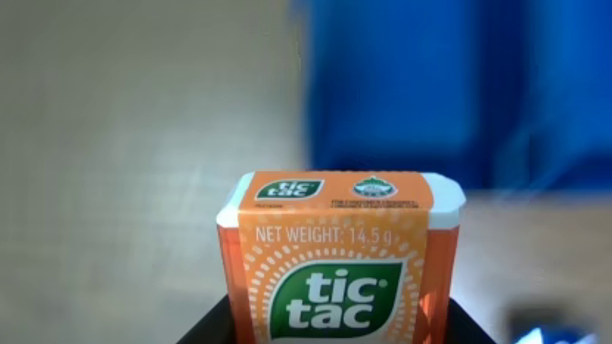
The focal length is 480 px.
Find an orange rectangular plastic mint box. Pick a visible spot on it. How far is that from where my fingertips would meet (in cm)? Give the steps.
Where the fingertips would meet: at (331, 326), depth ≈ 9.6 cm
Orange rectangular plastic mint box: at (338, 238), depth ≈ 6.6 cm
Ahead = object depth - fingertip depth = 6.6 - 9.6 = -3.0 cm
Right of the fingertips ≈ 0.1 cm
Down from the fingertips ≈ -2.3 cm
Straight-line distance = sqrt(ahead^2 + right^2 + down^2) = sqrt((-3.0)^2 + 0.1^2 + (-2.3)^2) = 3.8 cm
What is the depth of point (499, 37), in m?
0.242
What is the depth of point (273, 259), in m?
0.068
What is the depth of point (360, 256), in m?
0.067
